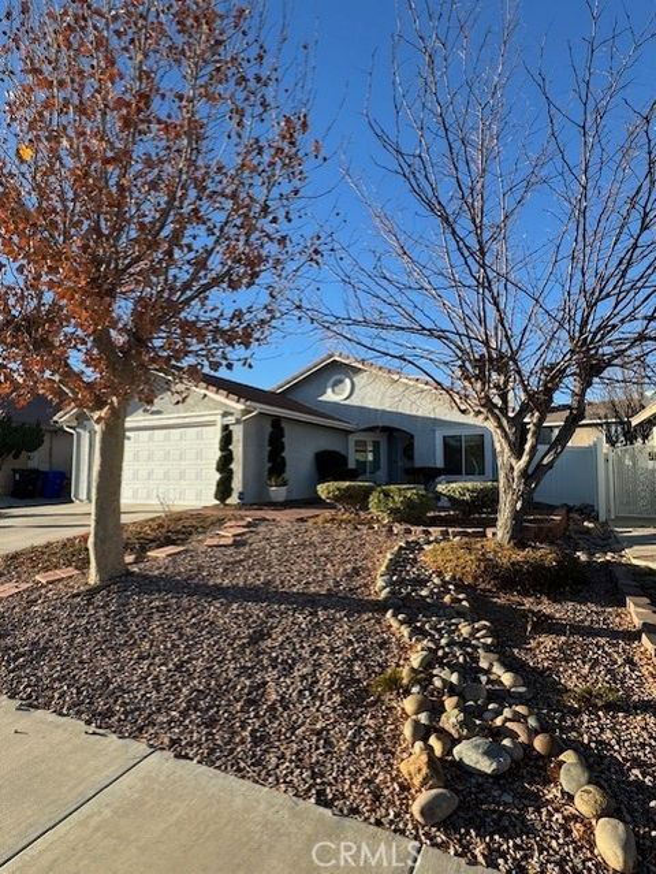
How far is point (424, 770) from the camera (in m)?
2.807
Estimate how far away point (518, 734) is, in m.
3.166
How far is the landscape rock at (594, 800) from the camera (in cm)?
257.2
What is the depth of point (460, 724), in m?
3.224
